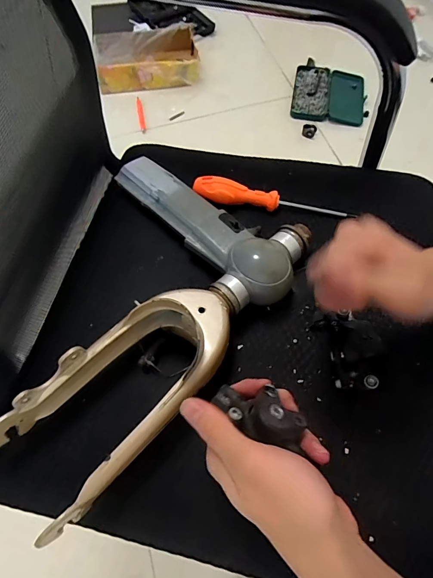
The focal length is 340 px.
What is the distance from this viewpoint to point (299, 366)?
1.174 ft

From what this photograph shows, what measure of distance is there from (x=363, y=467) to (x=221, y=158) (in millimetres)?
416

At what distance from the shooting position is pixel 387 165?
1.183 metres

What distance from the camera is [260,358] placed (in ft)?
1.187

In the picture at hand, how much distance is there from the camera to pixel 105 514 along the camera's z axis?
1.032 ft

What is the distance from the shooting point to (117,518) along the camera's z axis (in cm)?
31.4

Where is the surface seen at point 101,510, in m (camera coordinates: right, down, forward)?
(-0.105, 0.202, 0.316)

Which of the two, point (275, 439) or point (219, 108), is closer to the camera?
point (275, 439)

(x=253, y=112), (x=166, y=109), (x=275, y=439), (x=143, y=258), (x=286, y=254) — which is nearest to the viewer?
(x=275, y=439)

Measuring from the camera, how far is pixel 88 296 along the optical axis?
1.603 ft

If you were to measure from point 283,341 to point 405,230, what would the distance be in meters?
0.236

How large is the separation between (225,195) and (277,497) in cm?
33.0

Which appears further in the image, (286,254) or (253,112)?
(253,112)

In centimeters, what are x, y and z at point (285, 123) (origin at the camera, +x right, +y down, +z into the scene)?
(22.8, -54.8, 114.5)

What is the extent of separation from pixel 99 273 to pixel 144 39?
3.721ft

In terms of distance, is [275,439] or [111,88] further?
[111,88]

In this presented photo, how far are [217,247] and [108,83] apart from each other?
109.8 centimetres

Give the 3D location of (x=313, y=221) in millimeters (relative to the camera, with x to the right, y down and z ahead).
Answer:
(120, -84, 430)

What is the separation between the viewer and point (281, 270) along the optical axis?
357 mm

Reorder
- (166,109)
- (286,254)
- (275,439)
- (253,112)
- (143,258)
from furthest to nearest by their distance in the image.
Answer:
1. (166,109)
2. (253,112)
3. (143,258)
4. (286,254)
5. (275,439)

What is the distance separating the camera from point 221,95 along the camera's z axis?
4.100ft

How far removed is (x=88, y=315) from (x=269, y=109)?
0.994 metres

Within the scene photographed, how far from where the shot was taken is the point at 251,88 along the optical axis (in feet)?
4.133
